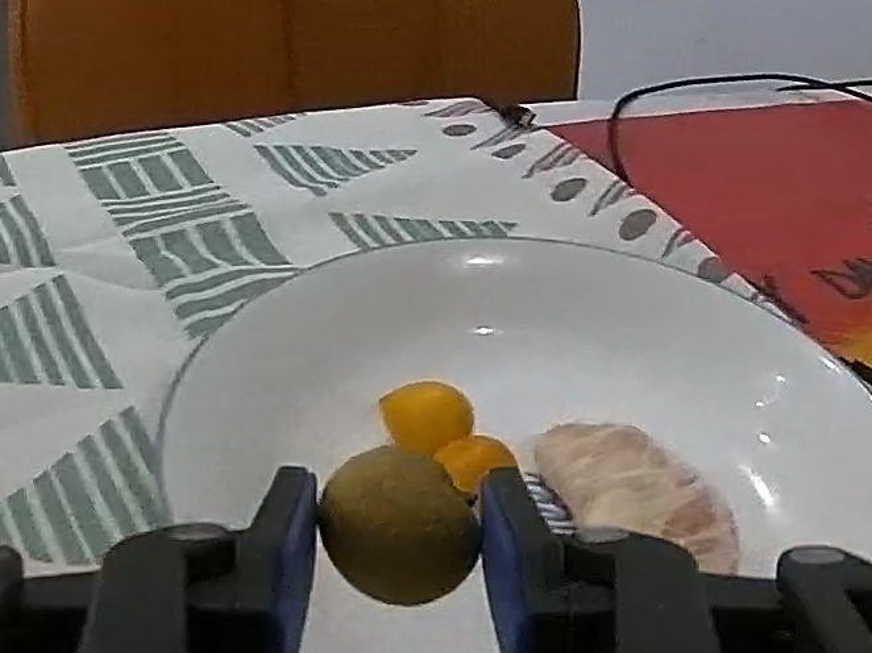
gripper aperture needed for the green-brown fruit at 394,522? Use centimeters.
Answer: ~2.1cm
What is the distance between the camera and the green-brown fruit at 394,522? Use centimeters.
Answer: ~13.6cm
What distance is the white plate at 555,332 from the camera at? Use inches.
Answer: ~12.7in
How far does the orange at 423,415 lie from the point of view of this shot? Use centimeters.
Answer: ~27.2cm
